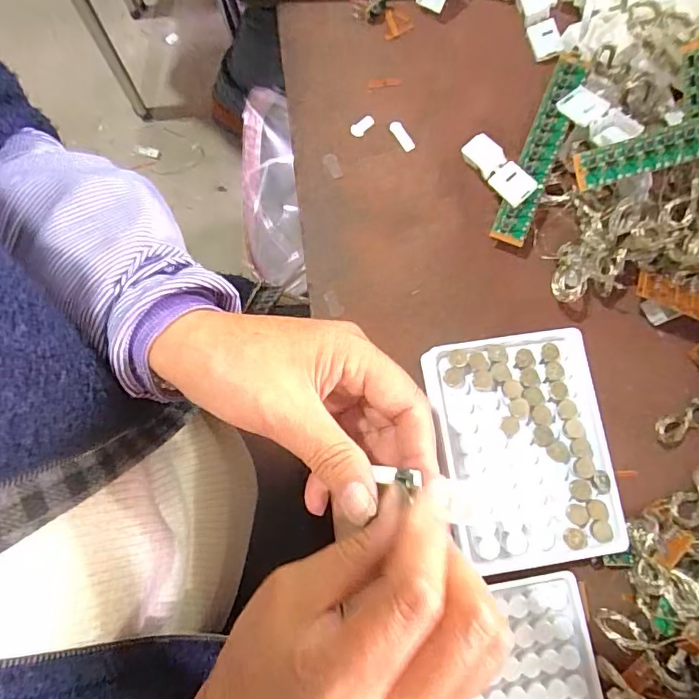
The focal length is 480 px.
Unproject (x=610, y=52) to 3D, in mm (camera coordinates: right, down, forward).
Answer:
(165, -188, 304)

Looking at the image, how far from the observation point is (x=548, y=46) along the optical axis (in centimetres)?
35.0

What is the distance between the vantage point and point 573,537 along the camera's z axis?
10.55 inches

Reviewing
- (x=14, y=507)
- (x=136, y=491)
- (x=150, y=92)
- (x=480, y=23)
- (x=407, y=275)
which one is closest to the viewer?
(x=14, y=507)

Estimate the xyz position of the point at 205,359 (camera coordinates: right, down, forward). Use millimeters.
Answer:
(-65, 4, 218)

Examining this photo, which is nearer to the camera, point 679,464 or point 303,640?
point 303,640

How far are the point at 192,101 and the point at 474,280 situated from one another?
1.117m

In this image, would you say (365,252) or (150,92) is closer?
(365,252)

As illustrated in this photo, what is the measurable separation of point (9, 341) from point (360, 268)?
0.198 metres

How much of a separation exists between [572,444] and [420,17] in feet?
1.046

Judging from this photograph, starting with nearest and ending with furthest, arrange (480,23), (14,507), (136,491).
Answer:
1. (14,507)
2. (136,491)
3. (480,23)

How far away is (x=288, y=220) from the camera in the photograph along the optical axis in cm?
87.9

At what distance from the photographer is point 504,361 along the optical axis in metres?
0.285

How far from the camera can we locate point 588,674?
27.2 centimetres

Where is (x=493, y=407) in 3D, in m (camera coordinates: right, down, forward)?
(0.086, 0.035, 0.286)

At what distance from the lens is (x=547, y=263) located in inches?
12.54

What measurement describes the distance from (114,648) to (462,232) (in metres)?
0.312

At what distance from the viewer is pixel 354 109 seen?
0.340 metres

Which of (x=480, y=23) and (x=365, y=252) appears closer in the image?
(x=365, y=252)

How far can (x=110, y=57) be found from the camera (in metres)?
1.057

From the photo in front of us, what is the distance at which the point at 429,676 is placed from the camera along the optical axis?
6.00 inches

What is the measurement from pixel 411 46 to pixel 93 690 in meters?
0.426

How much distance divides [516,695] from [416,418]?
185 millimetres
